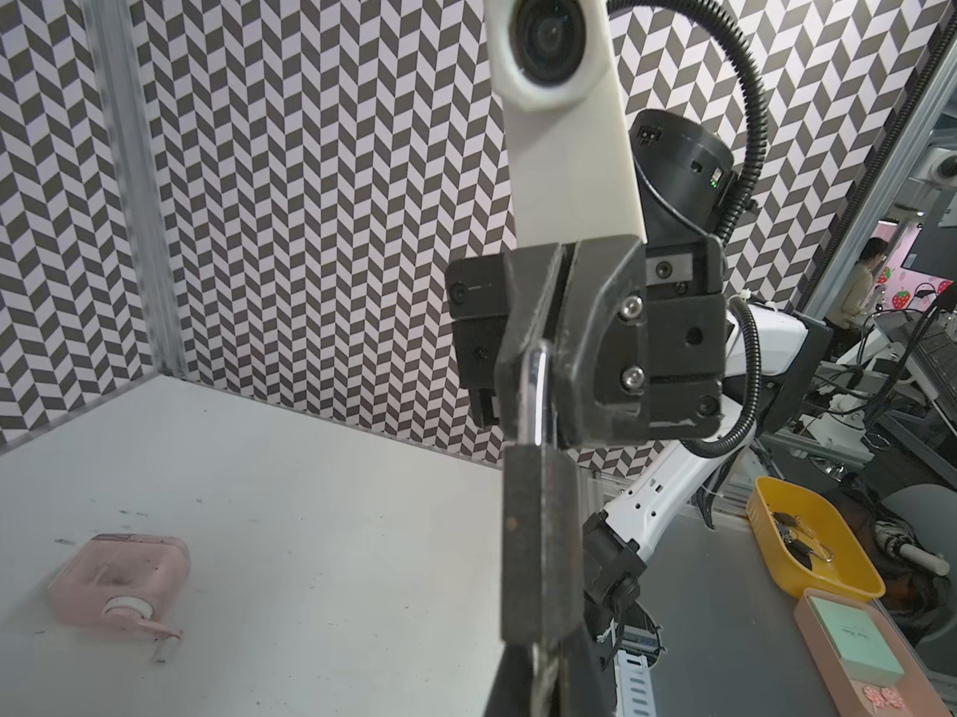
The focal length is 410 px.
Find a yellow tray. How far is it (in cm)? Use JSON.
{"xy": [798, 504], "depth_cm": 79.7}
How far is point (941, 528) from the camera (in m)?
0.92
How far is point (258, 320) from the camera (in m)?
0.71
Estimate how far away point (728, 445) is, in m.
0.29
